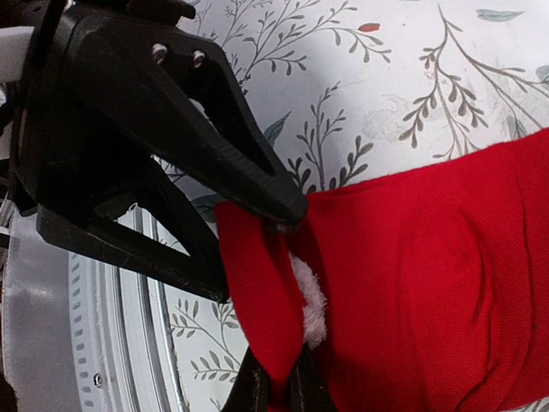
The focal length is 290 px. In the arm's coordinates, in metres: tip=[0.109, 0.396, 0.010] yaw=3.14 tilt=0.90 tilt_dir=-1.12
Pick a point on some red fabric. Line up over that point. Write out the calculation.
Red fabric: pixel (427, 257)
Where the gripper would land: (283, 352)
Error right in the picture ≈ 0.051 m
Error up in the picture ≈ 0.029 m
Picture right, in the arm's axes = (cos(yaw), sin(yaw)) = (cos(3.14), sin(3.14)) = (-1.000, 0.002)
Picture up, in the arm's axes = (-sin(yaw), cos(yaw)) = (-0.002, -1.000)
Move = error right × picture right + error up × picture up = 0.051 × (-1.000, 0.002) + 0.029 × (-0.002, -1.000) = (-0.051, -0.029) m
Goal = tip + move = (0.109, 0.396) + (-0.051, -0.029) = (0.058, 0.367) m
Distance to move = √((-0.051)² + (-0.029)²) = 0.059 m
Lined up to begin with (within 0.02 m)? 0.059 ≥ 0.02, so no
